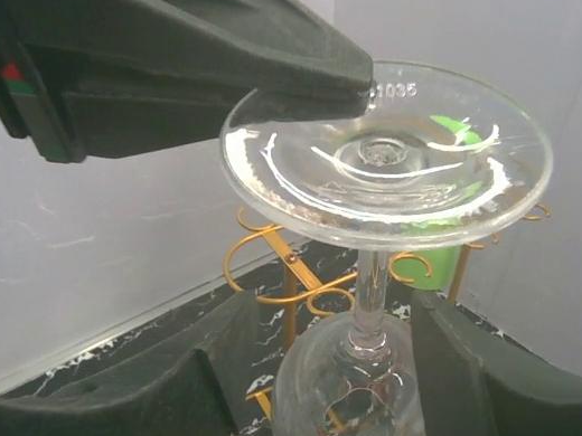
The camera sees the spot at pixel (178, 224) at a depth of 814 millimeters.
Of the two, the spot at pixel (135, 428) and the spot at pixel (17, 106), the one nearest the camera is the spot at pixel (135, 428).
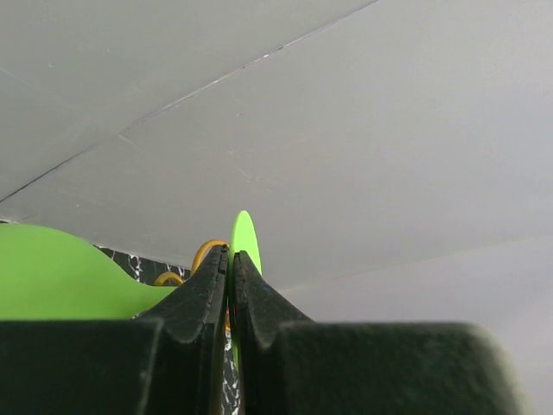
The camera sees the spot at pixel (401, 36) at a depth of 303 millimeters.
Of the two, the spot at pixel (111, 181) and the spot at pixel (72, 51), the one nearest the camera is the spot at pixel (72, 51).
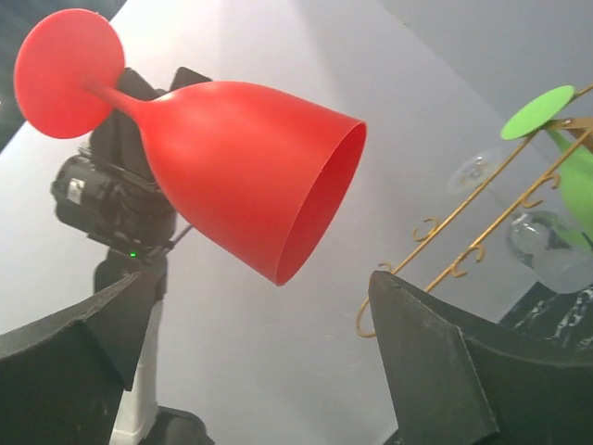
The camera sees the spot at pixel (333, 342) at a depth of 837 millimeters.
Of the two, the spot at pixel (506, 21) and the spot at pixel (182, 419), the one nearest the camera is the spot at pixel (182, 419).
